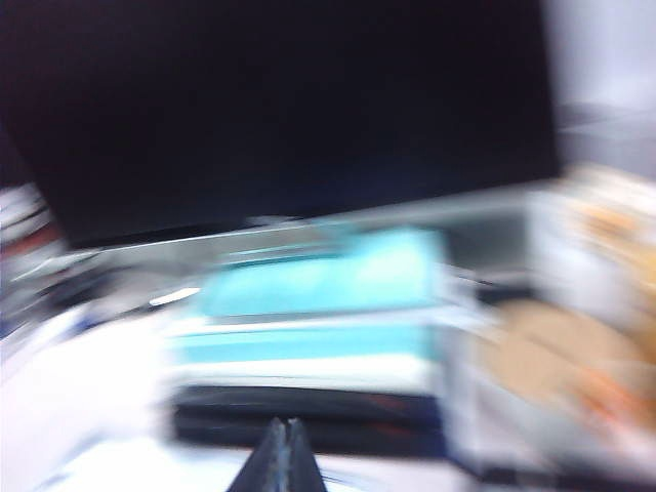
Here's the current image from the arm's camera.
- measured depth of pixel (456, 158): 0.382 meters
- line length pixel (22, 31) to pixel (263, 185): 0.240 meters
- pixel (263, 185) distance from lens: 0.425 meters
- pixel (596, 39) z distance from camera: 0.552 meters
